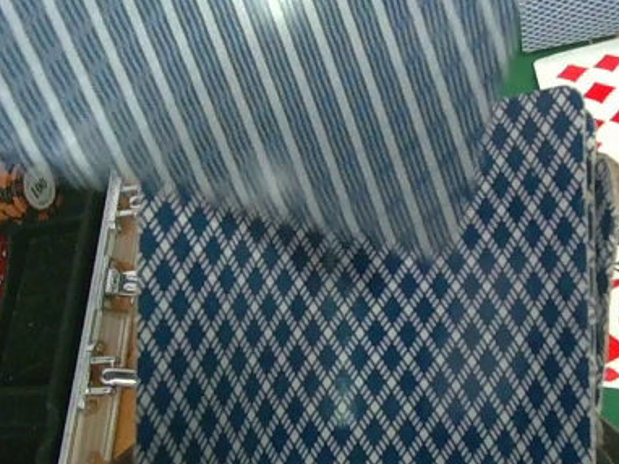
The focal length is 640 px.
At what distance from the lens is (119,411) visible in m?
0.349

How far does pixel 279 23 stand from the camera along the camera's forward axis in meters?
0.057

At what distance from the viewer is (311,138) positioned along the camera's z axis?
59 millimetres

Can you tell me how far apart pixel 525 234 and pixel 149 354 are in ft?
0.146

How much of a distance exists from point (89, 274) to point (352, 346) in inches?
11.95

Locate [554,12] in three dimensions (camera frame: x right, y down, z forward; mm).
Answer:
(127, -113, 312)

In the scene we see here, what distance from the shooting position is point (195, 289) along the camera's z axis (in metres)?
0.073

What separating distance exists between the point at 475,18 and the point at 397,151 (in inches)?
0.60

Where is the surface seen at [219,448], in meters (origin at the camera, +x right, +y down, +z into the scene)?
(-0.010, 0.024, 0.071)

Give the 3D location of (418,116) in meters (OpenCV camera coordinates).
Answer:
(0.011, -0.011, 0.060)

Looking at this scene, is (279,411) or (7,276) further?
(7,276)

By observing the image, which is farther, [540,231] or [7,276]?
[7,276]

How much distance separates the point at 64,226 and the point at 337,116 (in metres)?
0.373

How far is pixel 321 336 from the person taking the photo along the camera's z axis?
73 mm

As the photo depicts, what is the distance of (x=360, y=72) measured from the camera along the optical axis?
0.190 ft

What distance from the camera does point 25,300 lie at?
403 millimetres

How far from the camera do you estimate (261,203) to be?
61mm

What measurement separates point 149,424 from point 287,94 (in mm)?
39

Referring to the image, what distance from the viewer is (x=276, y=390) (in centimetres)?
7.2
